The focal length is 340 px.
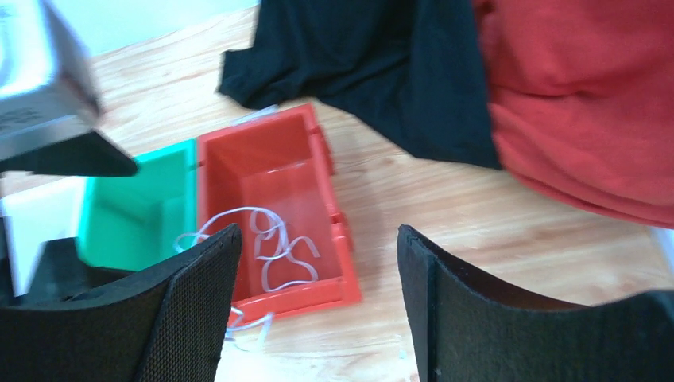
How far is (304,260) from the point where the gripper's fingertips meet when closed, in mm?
195

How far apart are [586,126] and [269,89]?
326 mm

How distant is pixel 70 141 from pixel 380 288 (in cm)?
25.9

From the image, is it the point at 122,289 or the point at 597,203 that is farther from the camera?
the point at 597,203

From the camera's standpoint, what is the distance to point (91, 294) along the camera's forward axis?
7.5 centimetres

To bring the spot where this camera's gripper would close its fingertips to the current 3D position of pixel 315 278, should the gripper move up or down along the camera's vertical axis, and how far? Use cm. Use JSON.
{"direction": "down", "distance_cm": 6.6}

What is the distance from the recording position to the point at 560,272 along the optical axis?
0.942ft

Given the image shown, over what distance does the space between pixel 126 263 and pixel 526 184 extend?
39.5 centimetres

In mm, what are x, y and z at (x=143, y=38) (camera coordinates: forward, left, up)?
(559, 314, 248)

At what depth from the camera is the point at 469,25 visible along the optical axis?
10.55 inches

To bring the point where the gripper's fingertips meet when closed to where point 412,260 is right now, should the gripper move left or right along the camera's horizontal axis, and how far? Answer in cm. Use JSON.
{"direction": "right", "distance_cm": 3.4}

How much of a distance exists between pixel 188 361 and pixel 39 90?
0.09 metres

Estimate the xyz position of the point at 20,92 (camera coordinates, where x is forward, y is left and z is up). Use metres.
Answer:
(0.096, 0.089, 0.027)

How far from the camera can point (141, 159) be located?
13.27 inches

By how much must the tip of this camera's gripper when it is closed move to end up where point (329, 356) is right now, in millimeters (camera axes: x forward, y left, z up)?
(148, -2, -126)

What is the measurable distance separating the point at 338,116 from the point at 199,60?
0.25 m

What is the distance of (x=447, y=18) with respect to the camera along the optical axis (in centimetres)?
29.2

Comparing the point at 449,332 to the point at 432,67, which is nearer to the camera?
the point at 449,332

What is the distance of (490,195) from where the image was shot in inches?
12.93

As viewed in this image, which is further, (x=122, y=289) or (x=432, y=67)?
(x=432, y=67)

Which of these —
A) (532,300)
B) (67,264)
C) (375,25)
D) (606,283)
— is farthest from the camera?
(375,25)

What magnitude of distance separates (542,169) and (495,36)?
0.395 ft

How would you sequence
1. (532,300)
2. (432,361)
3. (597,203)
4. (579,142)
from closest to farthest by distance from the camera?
1. (532,300)
2. (432,361)
3. (597,203)
4. (579,142)

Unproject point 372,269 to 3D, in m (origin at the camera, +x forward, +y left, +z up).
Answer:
(0.322, -0.036, -0.076)

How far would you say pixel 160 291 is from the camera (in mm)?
78

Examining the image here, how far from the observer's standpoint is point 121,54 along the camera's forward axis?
0.56m

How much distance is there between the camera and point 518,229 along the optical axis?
1.015 ft
